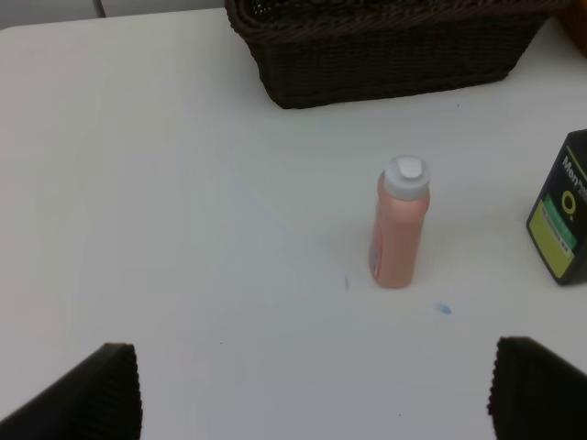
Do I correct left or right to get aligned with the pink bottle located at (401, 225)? right
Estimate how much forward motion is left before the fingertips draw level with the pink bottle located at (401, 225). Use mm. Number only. 227
